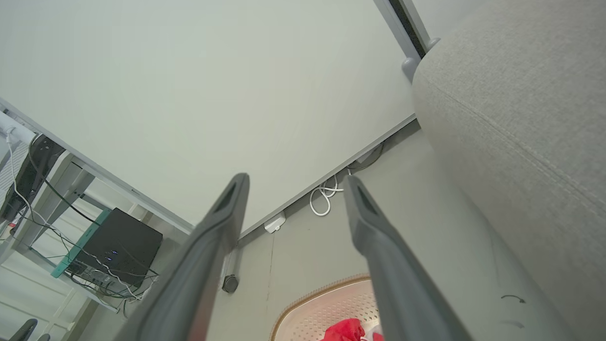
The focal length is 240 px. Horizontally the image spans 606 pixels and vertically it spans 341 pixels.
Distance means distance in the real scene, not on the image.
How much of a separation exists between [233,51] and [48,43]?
1.593 ft

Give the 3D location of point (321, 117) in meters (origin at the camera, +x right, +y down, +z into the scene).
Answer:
(0.055, -0.164, 0.743)

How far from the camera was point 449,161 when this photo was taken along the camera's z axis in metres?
0.37

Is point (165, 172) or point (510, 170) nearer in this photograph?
point (510, 170)

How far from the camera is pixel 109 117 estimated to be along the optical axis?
0.70 metres

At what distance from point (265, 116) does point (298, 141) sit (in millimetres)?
134

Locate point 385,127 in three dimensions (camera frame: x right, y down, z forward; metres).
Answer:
(0.267, -0.139, 0.776)

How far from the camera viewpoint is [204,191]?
873 millimetres

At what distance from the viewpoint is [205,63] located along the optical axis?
633mm

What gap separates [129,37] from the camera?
22.91 inches

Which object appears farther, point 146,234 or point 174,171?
point 146,234

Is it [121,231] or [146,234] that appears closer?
[121,231]

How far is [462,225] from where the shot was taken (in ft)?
1.73

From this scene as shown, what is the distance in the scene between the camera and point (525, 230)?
22.3cm

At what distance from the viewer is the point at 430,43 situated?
640 millimetres

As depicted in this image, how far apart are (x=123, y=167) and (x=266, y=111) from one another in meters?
0.54

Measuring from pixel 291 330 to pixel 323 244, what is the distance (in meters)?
0.30
